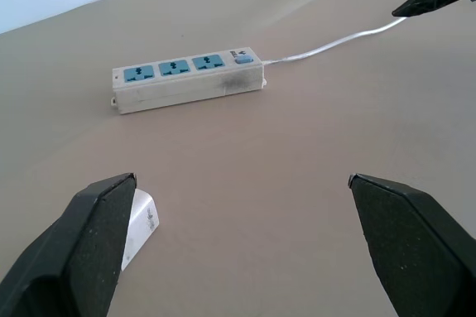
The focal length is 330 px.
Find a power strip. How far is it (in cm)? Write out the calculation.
Location: (179, 80)
Edge pixels: (114, 91), (263, 67)
Apparent size = sqrt((263 - 114)**2 + (91 - 67)**2) = 151 px
Physical size ~ 16.9 cm
Distance from the camera = focal length * physical size / apparent size = 330 * 16.9 / 151 = 36.9 cm
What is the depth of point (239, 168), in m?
0.30
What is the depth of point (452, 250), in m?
0.06
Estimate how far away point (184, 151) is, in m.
0.32
